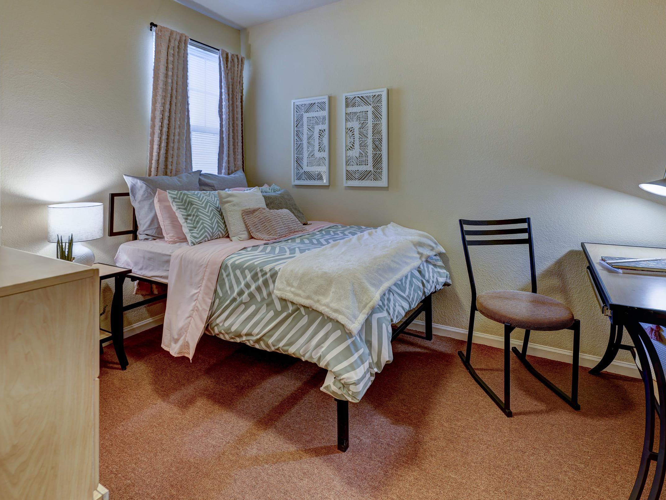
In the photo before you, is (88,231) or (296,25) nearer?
(88,231)

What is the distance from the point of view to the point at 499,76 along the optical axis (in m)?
2.65

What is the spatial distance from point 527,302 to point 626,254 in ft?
1.78

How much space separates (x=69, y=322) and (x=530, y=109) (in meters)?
2.75

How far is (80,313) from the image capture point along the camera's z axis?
3.03 ft

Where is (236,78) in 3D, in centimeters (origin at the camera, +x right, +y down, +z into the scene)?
(-88, -157, 357)

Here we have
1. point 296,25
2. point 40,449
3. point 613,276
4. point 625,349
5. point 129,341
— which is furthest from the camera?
point 296,25

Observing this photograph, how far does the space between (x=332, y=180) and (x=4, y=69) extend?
87.9 inches

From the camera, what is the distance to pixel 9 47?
6.97ft

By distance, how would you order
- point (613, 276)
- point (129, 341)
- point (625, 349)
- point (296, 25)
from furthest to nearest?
point (296, 25)
point (129, 341)
point (625, 349)
point (613, 276)

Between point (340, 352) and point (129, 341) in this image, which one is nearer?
point (340, 352)

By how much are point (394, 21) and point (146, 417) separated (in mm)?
3061

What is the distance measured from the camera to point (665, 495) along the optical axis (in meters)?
1.50

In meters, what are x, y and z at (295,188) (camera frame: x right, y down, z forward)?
(-0.35, -0.56, 3.58)

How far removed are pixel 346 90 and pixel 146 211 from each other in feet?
5.96

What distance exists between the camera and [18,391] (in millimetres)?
831

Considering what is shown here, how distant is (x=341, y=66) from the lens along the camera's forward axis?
320cm

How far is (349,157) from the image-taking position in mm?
3221

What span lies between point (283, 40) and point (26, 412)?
136 inches

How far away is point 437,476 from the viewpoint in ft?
5.10

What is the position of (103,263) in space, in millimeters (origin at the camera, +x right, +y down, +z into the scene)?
(-1568, 94, 2635)

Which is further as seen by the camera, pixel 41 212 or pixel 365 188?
pixel 365 188

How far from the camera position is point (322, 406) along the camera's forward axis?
203cm
